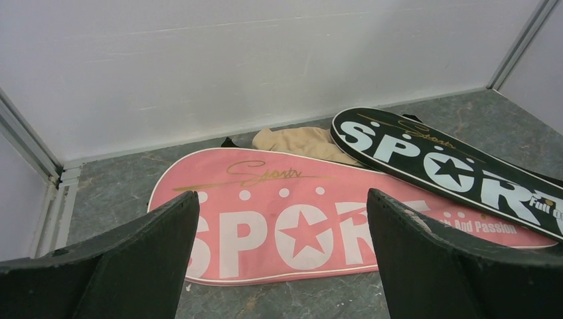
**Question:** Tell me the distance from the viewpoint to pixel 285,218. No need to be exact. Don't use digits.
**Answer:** Forty-six centimetres.

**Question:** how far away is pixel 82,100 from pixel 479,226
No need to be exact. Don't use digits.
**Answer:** Seventy-four centimetres.

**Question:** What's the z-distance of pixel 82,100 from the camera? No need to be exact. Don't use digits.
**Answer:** Fifty-three centimetres.

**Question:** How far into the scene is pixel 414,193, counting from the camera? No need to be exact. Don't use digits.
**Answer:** Fifty-two centimetres.

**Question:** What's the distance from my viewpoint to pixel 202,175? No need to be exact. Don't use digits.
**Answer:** Fifty centimetres.

